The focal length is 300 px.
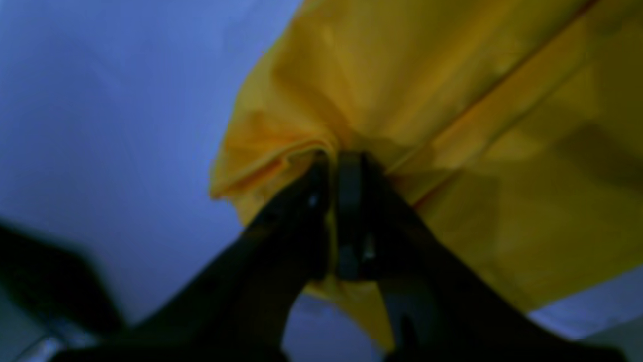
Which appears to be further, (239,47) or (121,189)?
(121,189)

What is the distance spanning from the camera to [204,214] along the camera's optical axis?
0.20 m

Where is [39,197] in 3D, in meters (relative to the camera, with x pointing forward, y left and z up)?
(0.297, 0.262, -0.015)

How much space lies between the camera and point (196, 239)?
215mm

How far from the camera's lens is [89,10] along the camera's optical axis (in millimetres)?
170

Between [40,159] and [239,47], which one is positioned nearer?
[239,47]

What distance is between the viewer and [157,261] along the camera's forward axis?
0.826 ft

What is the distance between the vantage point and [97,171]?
0.768 ft

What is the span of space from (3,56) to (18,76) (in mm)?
17

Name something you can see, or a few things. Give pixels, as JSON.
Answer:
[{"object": "T-shirt", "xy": [425, 64]}]

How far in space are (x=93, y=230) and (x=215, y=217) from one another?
0.512 ft

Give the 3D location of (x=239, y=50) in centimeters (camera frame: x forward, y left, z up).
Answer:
(13.8, 3.6, 5.8)

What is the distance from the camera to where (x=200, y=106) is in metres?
0.16

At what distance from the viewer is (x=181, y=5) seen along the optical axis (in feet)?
0.47

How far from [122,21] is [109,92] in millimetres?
48

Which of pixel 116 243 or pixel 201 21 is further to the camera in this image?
pixel 116 243

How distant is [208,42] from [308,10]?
0.06m

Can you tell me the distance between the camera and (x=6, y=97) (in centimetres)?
24.9
